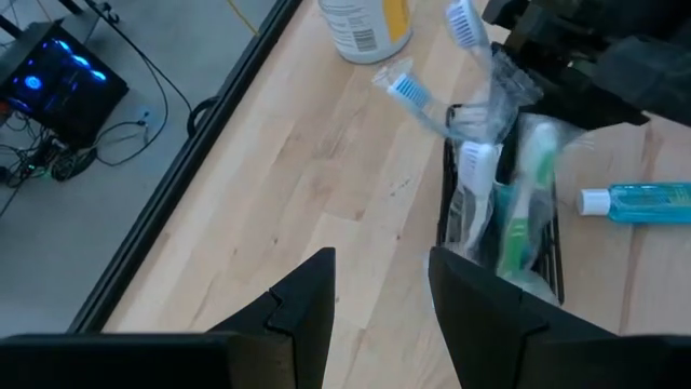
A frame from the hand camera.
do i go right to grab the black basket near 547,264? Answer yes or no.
yes
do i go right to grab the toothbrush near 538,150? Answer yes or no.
yes
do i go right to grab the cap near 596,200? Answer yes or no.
yes
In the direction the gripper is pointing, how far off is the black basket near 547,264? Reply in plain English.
In the gripper's forward direction, the gap from the tips to the black basket near 547,264 measures 16.0 cm.
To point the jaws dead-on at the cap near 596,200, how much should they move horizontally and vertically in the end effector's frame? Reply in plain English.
The in-plane displacement from the gripper axis to the cap near 596,200 amounts to 19.7 cm right and 4.5 cm down.
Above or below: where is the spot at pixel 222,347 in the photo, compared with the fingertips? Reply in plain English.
In the photo, the spot at pixel 222,347 is below the fingertips.
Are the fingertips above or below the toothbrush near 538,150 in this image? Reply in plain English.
In the image, the fingertips are below the toothbrush near 538,150.
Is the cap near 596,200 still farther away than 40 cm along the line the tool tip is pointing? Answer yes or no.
no
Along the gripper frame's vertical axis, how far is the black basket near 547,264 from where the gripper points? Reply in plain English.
For the arm to point straight at the black basket near 547,264, its up/down shift in the tool frame is 9.7 cm down.
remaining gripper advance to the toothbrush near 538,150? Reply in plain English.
Along the gripper's pointing direction, the toothbrush near 538,150 lies ahead of the fingertips by 9.0 cm.
